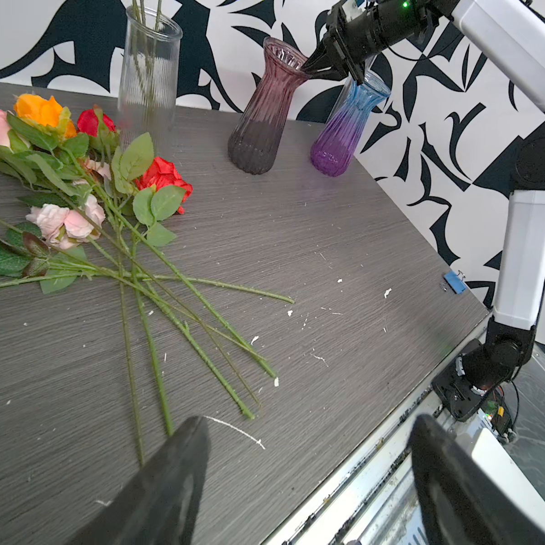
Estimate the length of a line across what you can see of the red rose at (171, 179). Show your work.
Real size ≈ 6.7 cm
Endpoints: (145, 172), (191, 185)
Apparent size = √((191 − 145)² + (185 − 172)²) = 48 px
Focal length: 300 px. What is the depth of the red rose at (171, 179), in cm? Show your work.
Depth = focal length × real size ÷ apparent size = 300 × 6.7 ÷ 48 = 41.9 cm
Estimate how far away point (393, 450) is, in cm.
41.2
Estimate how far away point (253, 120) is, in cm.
59.2
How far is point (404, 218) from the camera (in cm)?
85.2
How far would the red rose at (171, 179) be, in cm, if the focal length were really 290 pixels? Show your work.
Depth = focal length × real size ÷ apparent size = 290 × 6.7 ÷ 48 = 40.5 cm
